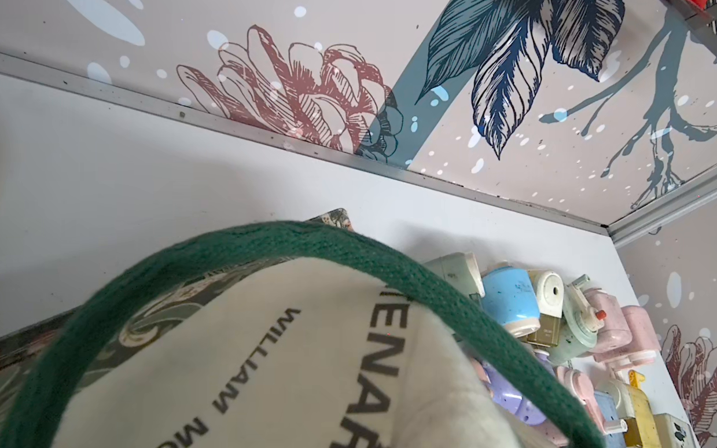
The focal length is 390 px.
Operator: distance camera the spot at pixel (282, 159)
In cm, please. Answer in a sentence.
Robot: The camera is separated from the spot at pixel (282, 159) by 44.6 cm.
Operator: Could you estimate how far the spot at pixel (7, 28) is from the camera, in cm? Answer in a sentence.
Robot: The spot at pixel (7, 28) has a depth from the camera of 36.5 cm.
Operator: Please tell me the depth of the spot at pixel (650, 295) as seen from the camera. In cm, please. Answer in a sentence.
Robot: In camera coordinates, the spot at pixel (650, 295) has a depth of 76.1 cm.
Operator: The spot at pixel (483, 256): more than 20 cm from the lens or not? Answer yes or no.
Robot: yes
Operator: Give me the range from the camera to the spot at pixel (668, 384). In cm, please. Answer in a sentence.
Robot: Looking through the camera, the spot at pixel (668, 384) is about 63.0 cm away.
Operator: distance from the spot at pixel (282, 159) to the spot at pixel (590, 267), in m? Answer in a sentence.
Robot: Going straight from the spot at pixel (282, 159) to the spot at pixel (590, 267) covers 0.578 m.
